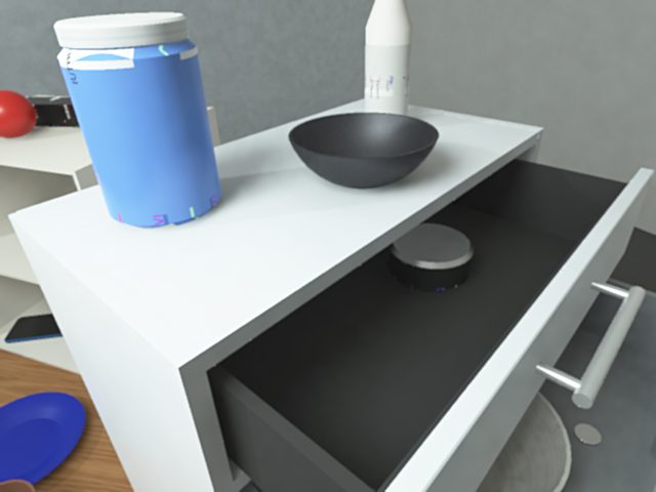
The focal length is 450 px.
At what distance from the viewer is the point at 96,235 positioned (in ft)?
1.09

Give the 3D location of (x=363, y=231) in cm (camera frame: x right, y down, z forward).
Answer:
(2.6, -1.1, 32.5)

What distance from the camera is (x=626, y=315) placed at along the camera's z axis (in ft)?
1.07

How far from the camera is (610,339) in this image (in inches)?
12.00

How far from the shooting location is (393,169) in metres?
0.35

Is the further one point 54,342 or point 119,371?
point 54,342

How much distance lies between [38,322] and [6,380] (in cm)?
14.9

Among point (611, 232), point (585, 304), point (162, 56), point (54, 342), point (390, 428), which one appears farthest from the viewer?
point (54, 342)

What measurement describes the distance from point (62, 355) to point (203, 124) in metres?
0.76

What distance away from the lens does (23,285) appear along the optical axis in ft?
3.22

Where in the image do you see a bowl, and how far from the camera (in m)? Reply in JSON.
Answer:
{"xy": [363, 142], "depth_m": 0.445}

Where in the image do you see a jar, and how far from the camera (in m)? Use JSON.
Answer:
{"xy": [142, 115], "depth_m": 0.290}

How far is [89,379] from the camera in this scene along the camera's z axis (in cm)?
43.4

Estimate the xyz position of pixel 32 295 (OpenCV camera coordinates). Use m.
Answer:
(-0.666, 0.112, 1.006)

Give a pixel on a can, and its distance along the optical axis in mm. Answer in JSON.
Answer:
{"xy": [431, 258], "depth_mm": 428}

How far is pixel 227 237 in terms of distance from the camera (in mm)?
324

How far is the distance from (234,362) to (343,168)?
0.18 metres

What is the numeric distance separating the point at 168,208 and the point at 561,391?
0.43 meters

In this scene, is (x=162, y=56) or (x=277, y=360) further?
(x=277, y=360)

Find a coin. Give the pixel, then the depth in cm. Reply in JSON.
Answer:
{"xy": [587, 435], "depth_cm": 42.6}

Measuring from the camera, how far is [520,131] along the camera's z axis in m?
0.51
